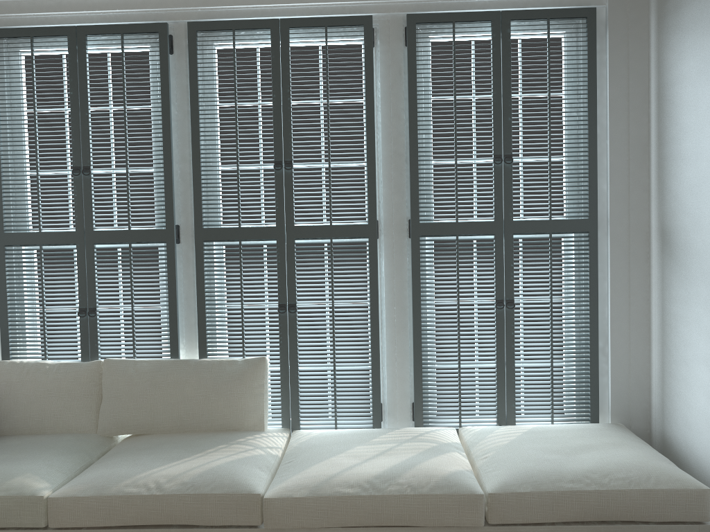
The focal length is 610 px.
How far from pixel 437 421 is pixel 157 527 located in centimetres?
132

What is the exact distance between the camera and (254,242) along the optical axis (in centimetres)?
300

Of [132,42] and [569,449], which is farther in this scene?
[132,42]

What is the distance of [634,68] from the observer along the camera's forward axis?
282 cm

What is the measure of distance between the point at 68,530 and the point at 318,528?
900 mm

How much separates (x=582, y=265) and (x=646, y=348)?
0.48 metres

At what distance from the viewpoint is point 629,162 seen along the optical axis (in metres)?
2.85

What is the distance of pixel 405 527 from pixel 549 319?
3.97 feet

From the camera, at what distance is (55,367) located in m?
2.89

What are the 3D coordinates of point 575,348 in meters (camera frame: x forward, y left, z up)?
(2.88, -1.03, -0.38)

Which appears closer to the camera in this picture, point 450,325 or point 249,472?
point 249,472

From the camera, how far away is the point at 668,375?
2694 mm

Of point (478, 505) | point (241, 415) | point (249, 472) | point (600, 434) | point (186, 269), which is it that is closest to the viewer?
point (478, 505)

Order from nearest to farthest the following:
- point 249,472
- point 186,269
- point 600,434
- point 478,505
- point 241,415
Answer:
point 478,505
point 249,472
point 600,434
point 241,415
point 186,269

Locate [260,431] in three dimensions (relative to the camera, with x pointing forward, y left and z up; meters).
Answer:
(2.78, 0.43, -0.75)

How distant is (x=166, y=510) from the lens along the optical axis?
219cm

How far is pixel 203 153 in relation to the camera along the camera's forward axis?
2888 mm

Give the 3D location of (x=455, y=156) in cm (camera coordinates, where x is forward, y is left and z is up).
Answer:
(285, -47, 51)

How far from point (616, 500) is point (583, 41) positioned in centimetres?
196

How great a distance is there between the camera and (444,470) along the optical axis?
7.45 feet

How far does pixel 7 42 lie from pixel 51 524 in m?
2.23

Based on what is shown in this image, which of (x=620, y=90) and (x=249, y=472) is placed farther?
(x=620, y=90)

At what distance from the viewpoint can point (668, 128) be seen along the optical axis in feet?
8.67
